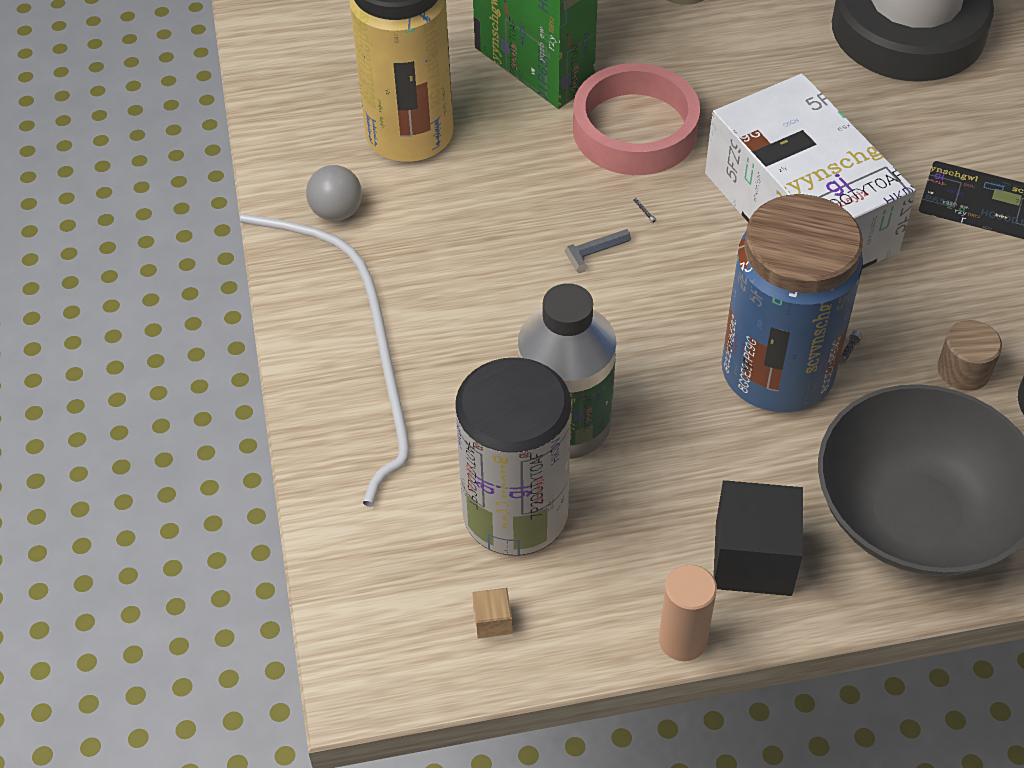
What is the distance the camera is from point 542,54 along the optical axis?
1.20 metres

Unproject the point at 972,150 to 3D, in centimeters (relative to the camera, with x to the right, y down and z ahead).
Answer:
(34.0, -17.3, 120.1)

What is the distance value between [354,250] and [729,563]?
0.36 metres

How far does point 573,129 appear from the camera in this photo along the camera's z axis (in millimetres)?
1211

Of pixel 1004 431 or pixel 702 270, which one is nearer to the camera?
pixel 1004 431

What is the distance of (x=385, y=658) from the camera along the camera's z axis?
0.96 meters

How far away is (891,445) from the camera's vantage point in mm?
1032

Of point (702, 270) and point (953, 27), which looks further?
point (953, 27)

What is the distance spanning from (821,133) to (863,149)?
1.23 inches

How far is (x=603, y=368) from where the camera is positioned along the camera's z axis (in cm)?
98.0

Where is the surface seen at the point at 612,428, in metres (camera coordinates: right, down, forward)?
(0.065, 0.029, 1.057)

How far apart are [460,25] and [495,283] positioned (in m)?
0.27

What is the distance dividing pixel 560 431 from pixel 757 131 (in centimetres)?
32.6

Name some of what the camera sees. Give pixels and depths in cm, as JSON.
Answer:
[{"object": "cube", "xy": [492, 612], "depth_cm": 95.4}, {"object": "bottle", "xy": [576, 359], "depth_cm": 97.1}]

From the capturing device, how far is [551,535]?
0.99 meters

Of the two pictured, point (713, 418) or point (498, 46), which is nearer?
point (713, 418)

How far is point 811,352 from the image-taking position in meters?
1.01

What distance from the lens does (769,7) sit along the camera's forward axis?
1.30m
